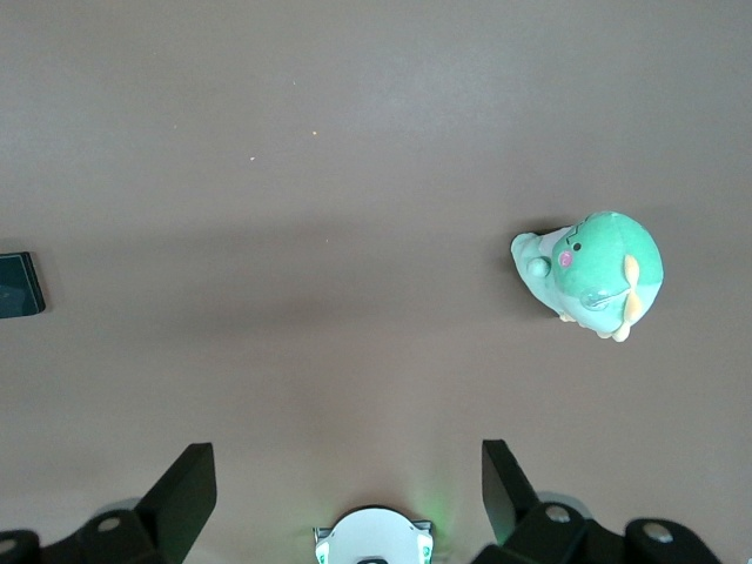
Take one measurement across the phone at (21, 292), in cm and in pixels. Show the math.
Physical size ≈ 8.5 cm
Edge pixels: (18, 253), (23, 316)
Size in pixels = √((23 − 18)² + (316 − 253)²) = 63 px
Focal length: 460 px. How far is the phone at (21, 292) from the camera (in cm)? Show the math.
Distance from the camera = focal length × physical size / size in pixels = 460 × 8.5 / 63 = 62.1 cm
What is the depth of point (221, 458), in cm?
68.1
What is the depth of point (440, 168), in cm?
57.0
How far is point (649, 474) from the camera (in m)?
0.713
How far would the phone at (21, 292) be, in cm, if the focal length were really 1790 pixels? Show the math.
Distance from the camera = focal length × physical size / size in pixels = 1790 × 8.5 / 63 = 241.5 cm
